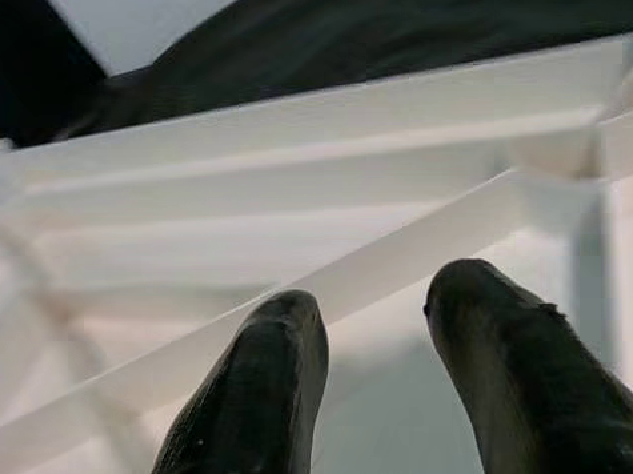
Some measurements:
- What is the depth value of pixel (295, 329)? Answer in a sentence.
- The depth is 8.1 cm.
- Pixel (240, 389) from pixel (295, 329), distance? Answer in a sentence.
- The distance is about 1.6 cm.
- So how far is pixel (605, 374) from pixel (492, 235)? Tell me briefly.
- 14.7 cm or so.
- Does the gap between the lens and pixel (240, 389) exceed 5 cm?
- yes
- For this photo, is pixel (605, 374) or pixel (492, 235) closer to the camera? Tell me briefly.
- Pixel (605, 374).
